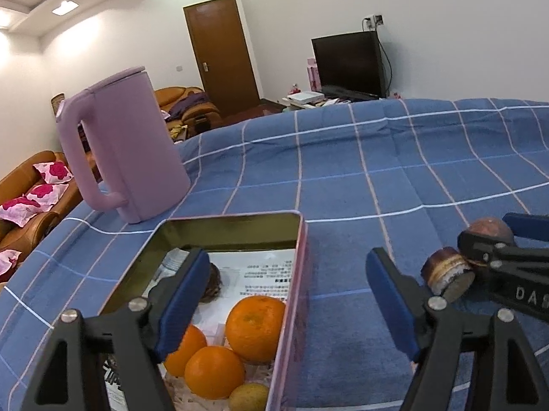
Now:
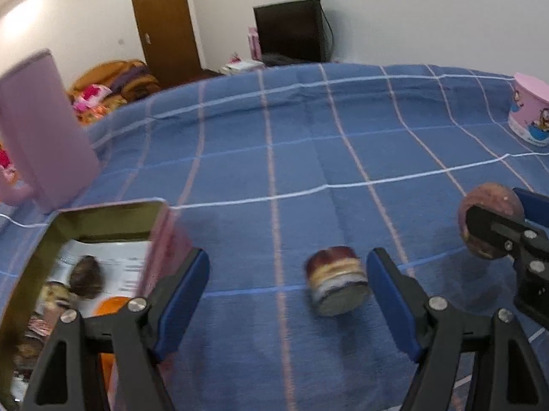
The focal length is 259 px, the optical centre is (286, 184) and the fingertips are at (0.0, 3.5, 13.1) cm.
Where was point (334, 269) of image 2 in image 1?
[451, 262]
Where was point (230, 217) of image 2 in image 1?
[347, 231]
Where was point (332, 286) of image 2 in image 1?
[455, 273]
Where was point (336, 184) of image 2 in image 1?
[430, 204]
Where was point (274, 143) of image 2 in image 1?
[369, 170]
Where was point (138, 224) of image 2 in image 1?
[253, 235]
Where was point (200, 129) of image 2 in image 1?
[298, 155]
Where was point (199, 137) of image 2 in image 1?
[298, 162]
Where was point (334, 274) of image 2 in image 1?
[454, 265]
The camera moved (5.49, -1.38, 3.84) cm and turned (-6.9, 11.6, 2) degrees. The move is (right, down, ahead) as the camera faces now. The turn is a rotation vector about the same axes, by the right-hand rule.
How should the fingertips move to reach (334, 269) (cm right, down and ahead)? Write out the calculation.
Match in image 1: (451, 262)
Lens distortion: too large to triangulate
Estimated depth ≈ 13.4 cm
Right of the camera ≈ 2.6 cm
Down from the camera ≈ 4.6 cm
From the fingertips = (right, down, depth) - fingertips = (2.6, 4.6, 13.4) - (0.0, 3.5, 13.1) = (2.6, 1.1, 0.3) cm
Between the fingers? maybe
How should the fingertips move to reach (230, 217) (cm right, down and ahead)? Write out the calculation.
Match in image 1: (347, 231)
Lens distortion: small
Without the rotation = (347, 231) rotated by (6.9, -11.6, -2) degrees = (294, 197)
Disparity in x = 294 - 230 = 64 px
Pixels from centre = 294 - 286 = 8 px
Depth = (focal length · move right - pixels from centre · move ahead) / disparity = (259 · 5.49 - 8 · 3.84) / 64 = (1421.91 - 30.72) / 64 = 1391.19 / 64 = 21.7 cm
Right of the camera ≈ -4.8 cm
Down from the camera ≈ 2.9 cm
From the fingertips = (right, down, depth) - fingertips = (-4.8, 2.9, 21.7) - (0.0, 3.5, 13.1) = (-4.8, -0.6, 8.6) cm
Between the fingers? no
